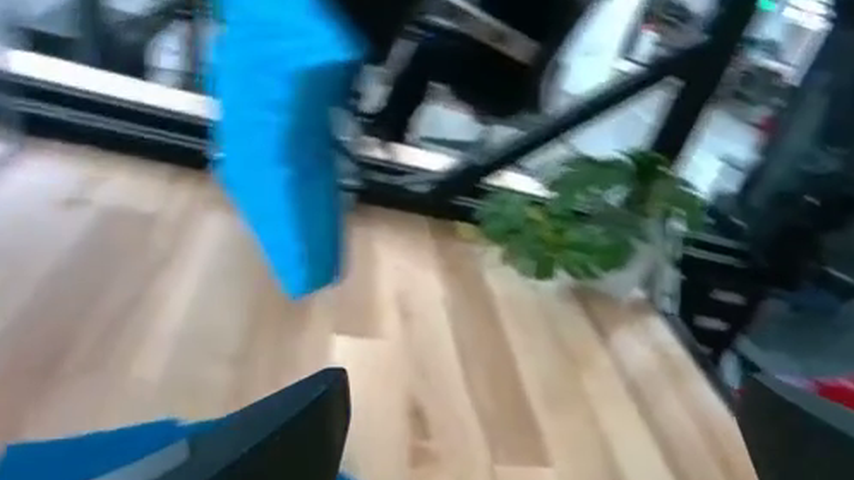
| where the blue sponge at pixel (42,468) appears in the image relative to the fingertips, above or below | Below |
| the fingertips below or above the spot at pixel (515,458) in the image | Above |
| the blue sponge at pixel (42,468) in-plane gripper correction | Left: 197 millimetres; down: 82 millimetres |
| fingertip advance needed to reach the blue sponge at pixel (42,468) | 89 millimetres |
